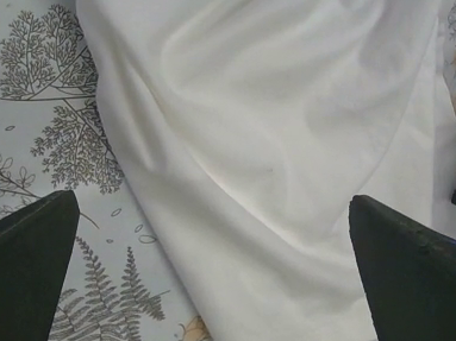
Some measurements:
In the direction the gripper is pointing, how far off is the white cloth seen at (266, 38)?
4.9 inches

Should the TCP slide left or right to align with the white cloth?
Right

